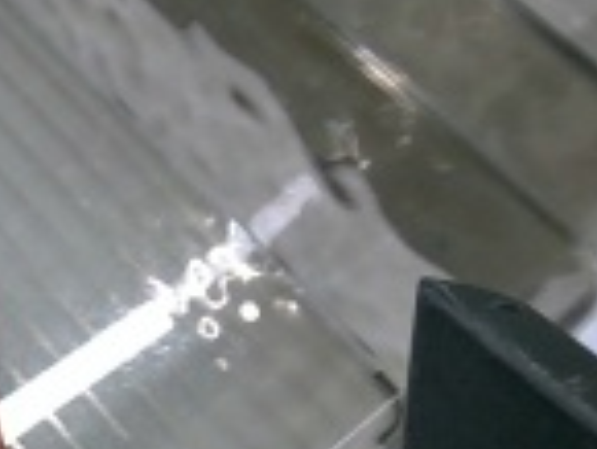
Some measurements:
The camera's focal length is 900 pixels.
Seen from the camera, point (125, 121) lies at a depth of 239mm.
From where the picture was taken, point (220, 35) is about 199mm away.
The distance between the lens and point (430, 166) is 176mm.
The range from the camera to point (170, 100) is 223mm.
Comparing point (125, 18) and point (562, 2), the more distant object is point (562, 2).
Looking through the camera, point (162, 88) is about 223mm away.
